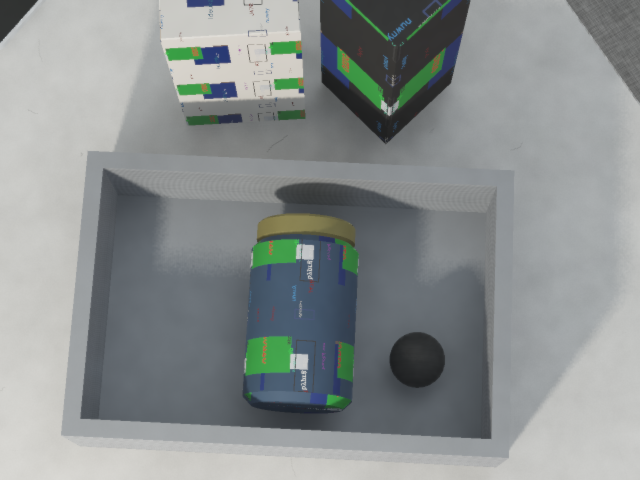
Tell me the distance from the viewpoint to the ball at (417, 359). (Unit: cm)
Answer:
Approx. 98.3 centimeters.
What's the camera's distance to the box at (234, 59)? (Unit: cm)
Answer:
Approx. 94.2 centimeters.
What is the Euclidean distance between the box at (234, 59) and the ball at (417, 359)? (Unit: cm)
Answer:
Approx. 24.4 centimeters.
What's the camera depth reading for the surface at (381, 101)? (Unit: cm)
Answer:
Approx. 98.8 centimeters.
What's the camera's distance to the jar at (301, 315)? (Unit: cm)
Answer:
Approx. 95.4 centimeters.
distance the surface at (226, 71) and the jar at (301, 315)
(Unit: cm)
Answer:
Approx. 17.5 centimeters.
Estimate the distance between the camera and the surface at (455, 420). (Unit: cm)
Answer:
Approx. 101.2 centimeters.
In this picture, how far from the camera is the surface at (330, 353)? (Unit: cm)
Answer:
Approx. 95.4 centimeters.
